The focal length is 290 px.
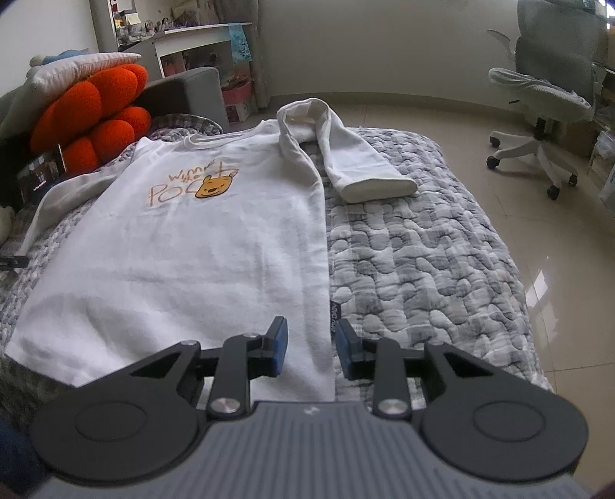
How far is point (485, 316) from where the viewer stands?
170 millimetres

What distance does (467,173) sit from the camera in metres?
1.08

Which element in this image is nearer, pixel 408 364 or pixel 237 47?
pixel 408 364

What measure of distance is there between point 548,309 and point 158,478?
0.89 m

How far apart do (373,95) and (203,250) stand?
2.05m

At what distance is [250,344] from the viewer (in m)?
0.10

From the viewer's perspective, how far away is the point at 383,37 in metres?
1.50

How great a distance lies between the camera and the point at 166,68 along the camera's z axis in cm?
126.7

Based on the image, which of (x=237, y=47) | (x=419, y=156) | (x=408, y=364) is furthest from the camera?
(x=237, y=47)

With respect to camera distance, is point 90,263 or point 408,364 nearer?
point 408,364

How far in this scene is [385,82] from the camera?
5.722ft

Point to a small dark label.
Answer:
(333, 316)

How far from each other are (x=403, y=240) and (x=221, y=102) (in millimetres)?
796

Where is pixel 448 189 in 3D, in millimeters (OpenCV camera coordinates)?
(157, -74, 291)

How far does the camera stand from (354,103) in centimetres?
186.3

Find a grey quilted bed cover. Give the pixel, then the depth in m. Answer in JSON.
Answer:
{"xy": [415, 261], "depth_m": 0.216}

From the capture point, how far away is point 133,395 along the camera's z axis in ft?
0.18

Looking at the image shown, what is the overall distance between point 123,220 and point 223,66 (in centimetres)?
188.2

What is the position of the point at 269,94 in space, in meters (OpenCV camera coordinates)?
(-0.310, -1.245, 1.958)

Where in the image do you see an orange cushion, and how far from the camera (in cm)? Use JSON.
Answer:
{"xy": [92, 123], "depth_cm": 48.2}
